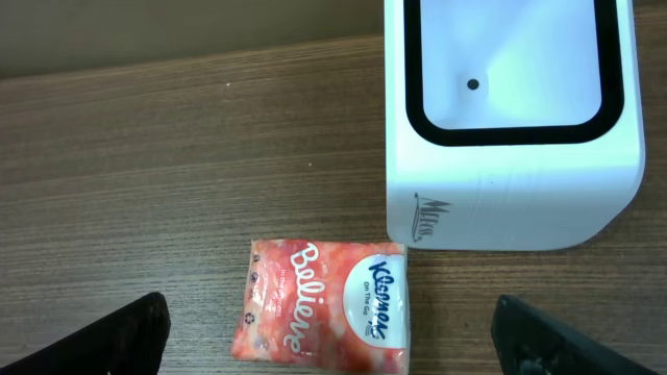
[INFO] depth of point 627,118: 116 millimeters
[INFO] point 338,177–point 167,55 distance: 186 millimeters
[INFO] 3D dist point 226,217 to point 627,118: 189 millimeters
